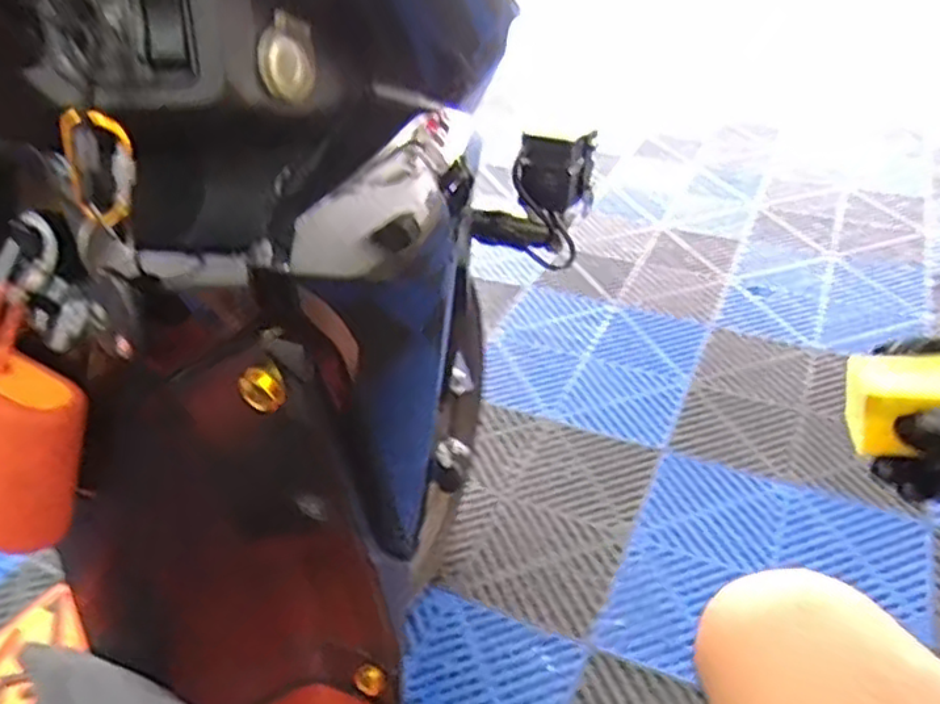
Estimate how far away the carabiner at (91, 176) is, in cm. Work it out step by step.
Endpoints: (84, 109), (113, 228)
True span ≈ 5.8 cm
Span in the image = sqrt((113 - 84)^2 + (228 - 109)^2) = 122 px
Focal length ≈ 780 px
Distance from the camera = focal length * true span / span in the image = 780 * 5.8 / 122 = 37.1 cm
